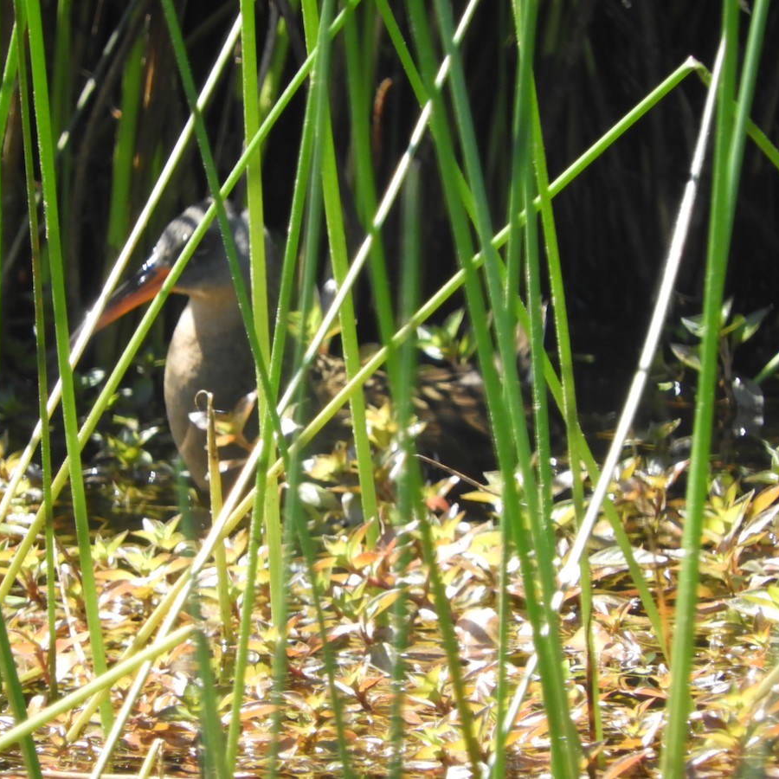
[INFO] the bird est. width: 93 mm.
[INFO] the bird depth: 755 mm.
